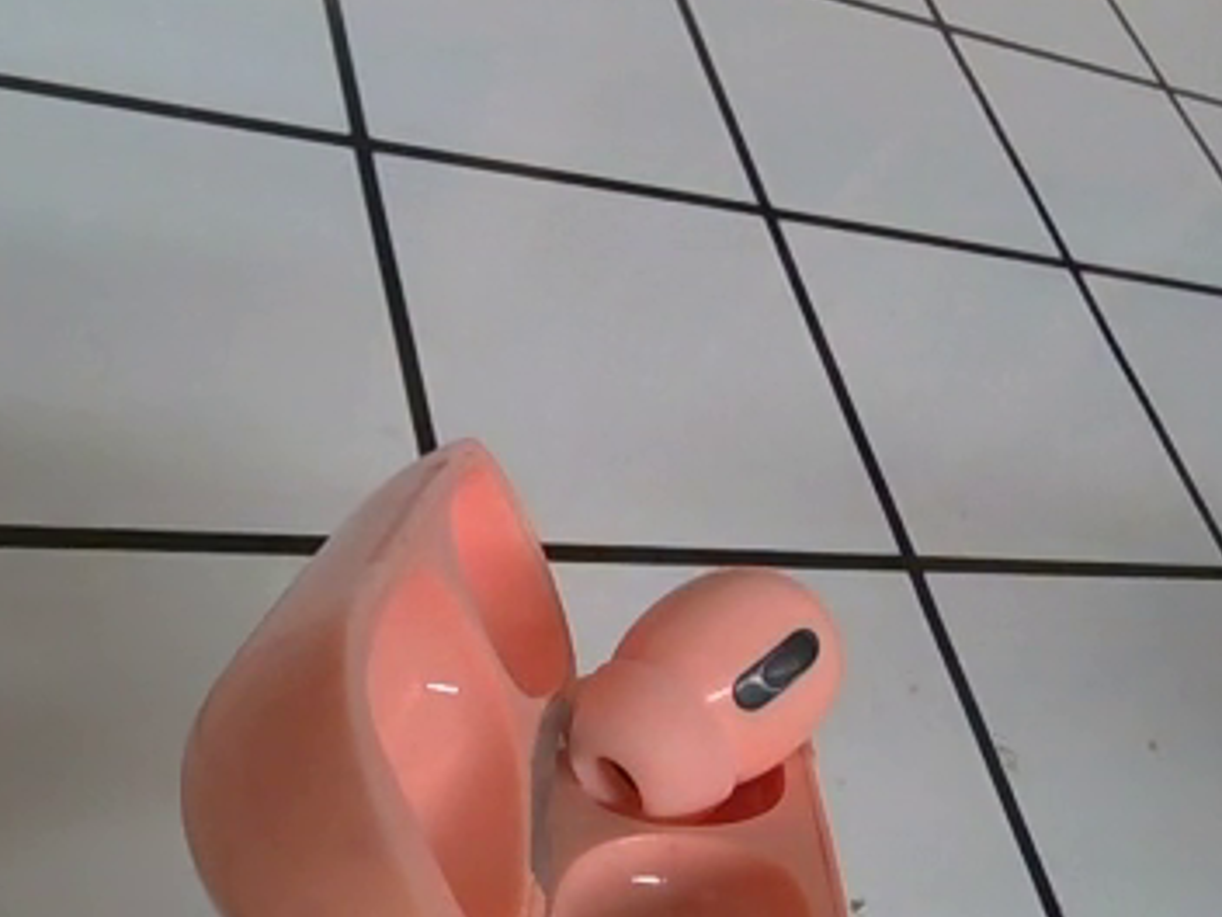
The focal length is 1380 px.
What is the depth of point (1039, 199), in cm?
38.8
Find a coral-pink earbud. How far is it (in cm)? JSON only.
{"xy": [720, 679], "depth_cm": 9.6}
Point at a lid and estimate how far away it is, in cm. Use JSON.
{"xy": [366, 745], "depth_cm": 6.2}
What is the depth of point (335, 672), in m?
0.064
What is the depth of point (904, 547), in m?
0.282
